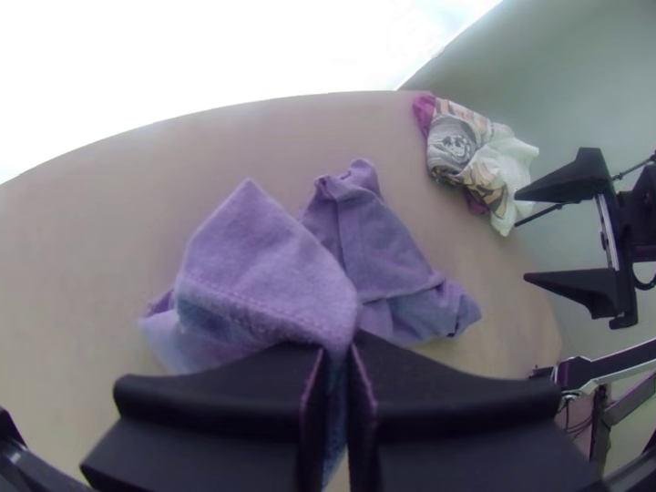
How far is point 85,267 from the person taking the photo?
0.214 m

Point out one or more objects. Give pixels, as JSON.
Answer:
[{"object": "t-shirt", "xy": [261, 255]}]

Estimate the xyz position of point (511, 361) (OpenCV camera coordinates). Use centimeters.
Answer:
(34.4, 21.5, 48.9)

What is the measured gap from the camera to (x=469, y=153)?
0.516 metres

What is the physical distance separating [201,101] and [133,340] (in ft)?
1.783

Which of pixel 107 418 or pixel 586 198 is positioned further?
pixel 586 198

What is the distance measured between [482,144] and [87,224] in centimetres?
62.8

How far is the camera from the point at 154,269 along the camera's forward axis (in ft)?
0.821

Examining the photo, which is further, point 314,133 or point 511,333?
point 511,333

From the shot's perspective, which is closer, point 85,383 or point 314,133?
point 85,383

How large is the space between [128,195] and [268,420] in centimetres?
29.4

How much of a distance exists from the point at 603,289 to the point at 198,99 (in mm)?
717

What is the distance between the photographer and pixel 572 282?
18.1cm

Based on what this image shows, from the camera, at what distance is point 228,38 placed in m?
0.476

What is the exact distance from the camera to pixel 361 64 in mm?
766

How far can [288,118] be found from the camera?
39.6 cm

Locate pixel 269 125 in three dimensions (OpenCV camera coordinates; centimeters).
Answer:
(-7.5, -15.4, 37.5)

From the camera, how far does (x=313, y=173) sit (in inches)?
15.14
